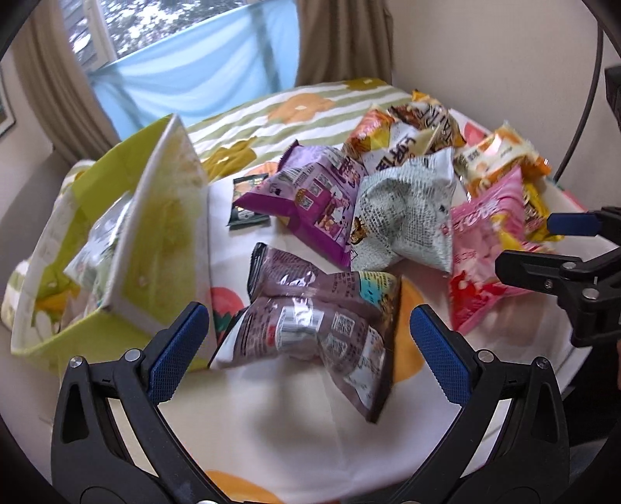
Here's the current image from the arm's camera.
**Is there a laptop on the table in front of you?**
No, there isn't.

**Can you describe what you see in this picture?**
Several crumpled snack bags and an open box sit on a table with a patterned cover, near a curtained window, with gripper fingers in the foreground.

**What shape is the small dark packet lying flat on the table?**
Roughly rectangular.

**For this image, determine the depth of the green cardboard box at (155, 248). I need it in centimeters. Format: JSON**
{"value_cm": 13.5}

